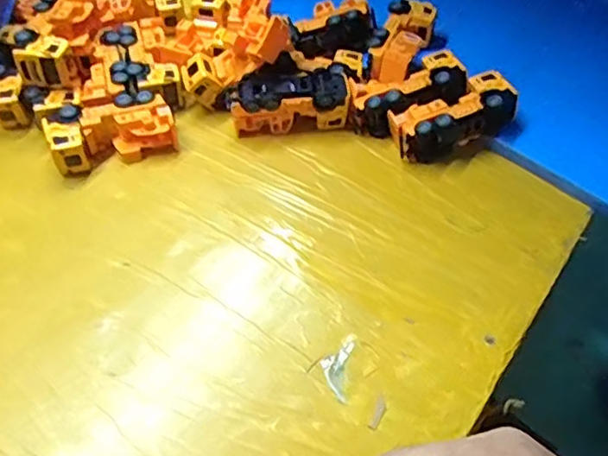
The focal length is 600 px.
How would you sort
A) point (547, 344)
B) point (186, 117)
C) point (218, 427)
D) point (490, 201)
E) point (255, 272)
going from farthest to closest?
point (547, 344)
point (186, 117)
point (490, 201)
point (255, 272)
point (218, 427)

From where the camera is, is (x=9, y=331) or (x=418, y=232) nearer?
(x=9, y=331)

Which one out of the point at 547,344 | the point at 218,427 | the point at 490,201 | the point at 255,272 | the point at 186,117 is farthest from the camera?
the point at 547,344

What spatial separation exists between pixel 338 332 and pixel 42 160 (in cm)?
29.4

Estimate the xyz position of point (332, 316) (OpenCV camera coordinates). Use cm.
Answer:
(2.0, 6.2, 42.1)

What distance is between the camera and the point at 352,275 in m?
0.442

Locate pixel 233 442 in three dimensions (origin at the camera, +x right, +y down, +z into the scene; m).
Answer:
(-0.043, 0.131, 0.365)

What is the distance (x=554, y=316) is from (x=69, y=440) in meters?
1.071

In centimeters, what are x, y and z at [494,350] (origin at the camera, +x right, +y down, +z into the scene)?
(13.0, 8.3, 40.8)

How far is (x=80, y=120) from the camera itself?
491mm

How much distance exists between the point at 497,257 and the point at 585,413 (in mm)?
871

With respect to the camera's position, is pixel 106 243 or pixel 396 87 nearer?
pixel 106 243

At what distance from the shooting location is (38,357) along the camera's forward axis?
0.394m

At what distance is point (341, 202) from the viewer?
488 millimetres

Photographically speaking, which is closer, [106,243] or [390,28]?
[106,243]

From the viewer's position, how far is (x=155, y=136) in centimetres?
50.6

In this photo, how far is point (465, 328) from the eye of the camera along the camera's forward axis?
16.38 inches

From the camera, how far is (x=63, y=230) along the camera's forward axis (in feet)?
1.516

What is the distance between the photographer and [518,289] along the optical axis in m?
0.441

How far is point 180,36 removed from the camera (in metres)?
0.565

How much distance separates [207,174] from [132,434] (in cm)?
22.1

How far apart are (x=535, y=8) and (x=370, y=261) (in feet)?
1.674

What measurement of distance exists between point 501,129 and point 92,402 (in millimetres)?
387
